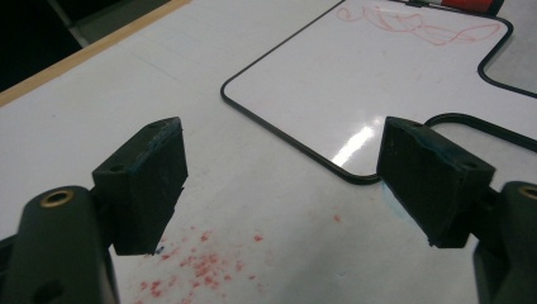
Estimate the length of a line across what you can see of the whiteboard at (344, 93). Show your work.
Physical size ≈ 18.8 cm
Edges: (252, 117), (490, 56)
Apparent size = sqrt((490 - 252)^2 + (117 - 56)^2) = 246 px
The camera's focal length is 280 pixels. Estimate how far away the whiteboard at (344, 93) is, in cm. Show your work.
Distance = focal length * physical size / apparent size = 280 * 18.8 / 246 = 21.4 cm
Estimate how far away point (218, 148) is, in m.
0.205
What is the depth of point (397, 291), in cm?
12.7
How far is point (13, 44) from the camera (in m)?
1.290
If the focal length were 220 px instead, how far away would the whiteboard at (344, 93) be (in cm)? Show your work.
Distance = focal length * physical size / apparent size = 220 * 18.8 / 246 = 16.8 cm
